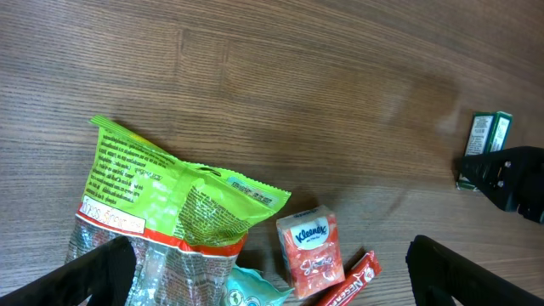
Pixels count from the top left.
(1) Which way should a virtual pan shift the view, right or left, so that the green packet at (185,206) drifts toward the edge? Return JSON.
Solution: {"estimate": "right"}
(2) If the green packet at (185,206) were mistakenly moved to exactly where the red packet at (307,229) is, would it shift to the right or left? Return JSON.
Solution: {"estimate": "right"}
